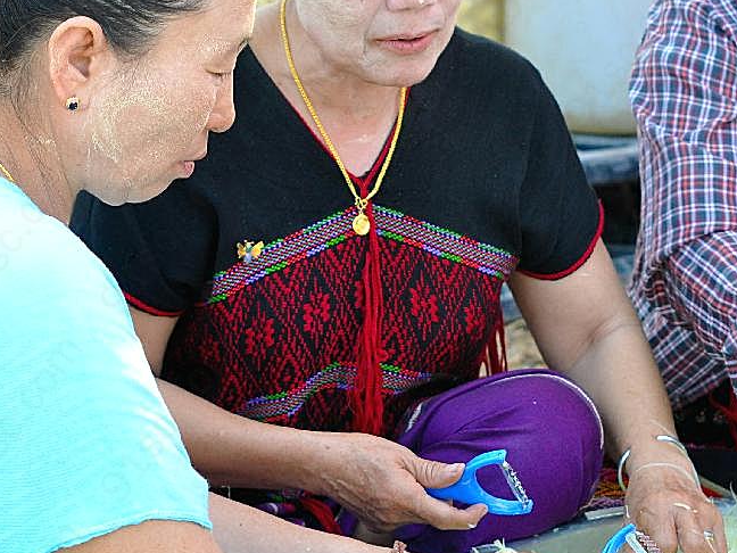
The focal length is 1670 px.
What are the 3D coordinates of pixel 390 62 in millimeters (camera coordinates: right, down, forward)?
(32, -306, 2384)

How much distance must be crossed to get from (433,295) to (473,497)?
1.21ft

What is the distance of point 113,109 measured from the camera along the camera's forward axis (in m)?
1.78

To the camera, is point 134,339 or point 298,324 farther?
point 298,324

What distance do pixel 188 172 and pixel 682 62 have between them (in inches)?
48.3

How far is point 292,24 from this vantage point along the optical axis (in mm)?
2540

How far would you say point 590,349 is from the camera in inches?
107

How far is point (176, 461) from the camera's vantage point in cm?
163

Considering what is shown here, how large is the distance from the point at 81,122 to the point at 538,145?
1035 millimetres

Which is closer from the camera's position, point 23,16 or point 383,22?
point 23,16

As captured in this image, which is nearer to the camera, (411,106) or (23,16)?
(23,16)

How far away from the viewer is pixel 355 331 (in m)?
2.55

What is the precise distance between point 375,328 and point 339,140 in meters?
0.29

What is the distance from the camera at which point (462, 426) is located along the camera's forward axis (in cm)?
251

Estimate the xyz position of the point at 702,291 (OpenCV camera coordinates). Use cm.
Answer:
(55, 3, 273)

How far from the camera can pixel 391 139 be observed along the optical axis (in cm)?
255

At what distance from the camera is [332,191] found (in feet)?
8.20

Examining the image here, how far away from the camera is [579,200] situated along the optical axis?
2688 mm

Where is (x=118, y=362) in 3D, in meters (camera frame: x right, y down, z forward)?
(-0.24, 0.08, 1.61)

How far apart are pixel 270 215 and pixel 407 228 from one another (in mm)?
215

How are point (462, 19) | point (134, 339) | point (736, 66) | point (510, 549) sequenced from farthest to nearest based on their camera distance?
1. point (462, 19)
2. point (736, 66)
3. point (510, 549)
4. point (134, 339)

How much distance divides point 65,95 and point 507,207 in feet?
3.21

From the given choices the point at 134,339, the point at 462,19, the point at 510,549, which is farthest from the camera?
the point at 462,19
